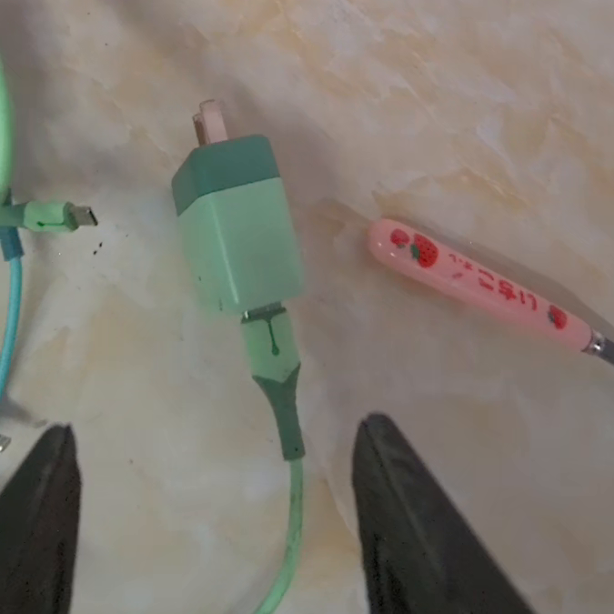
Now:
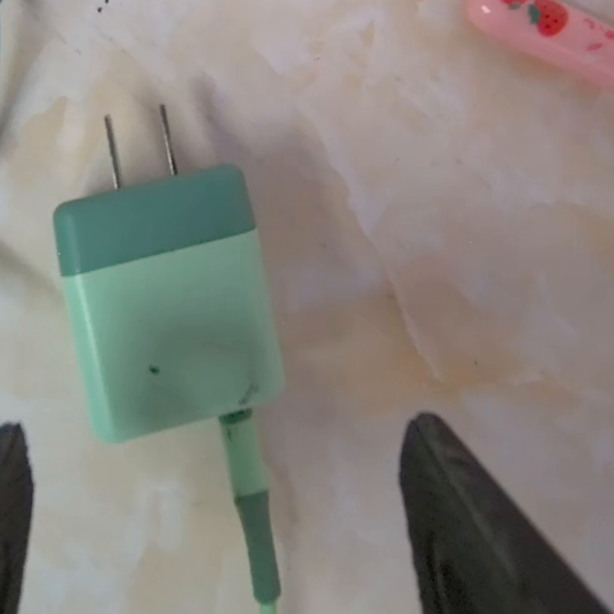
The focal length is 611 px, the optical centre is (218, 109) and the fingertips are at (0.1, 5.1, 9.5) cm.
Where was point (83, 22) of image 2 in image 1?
[82, 263]
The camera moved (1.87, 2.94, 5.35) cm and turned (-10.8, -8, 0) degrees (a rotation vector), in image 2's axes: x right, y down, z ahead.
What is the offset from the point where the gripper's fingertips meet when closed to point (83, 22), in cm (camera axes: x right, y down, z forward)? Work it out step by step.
Same point in image 1: (82, 263)
Lens distortion: small, but non-square pixels can throw off triangulation
Depth ≈ 15.8 cm
Right of the camera ≈ -3.5 cm
Down from the camera ≈ -2.1 cm
Offset = (right, down, depth) − fingertips = (-3.5, -2.1, 15.8) − (0.1, 5.1, 9.5) = (-3.6, -7.2, 6.3) cm
Between the fingers? no
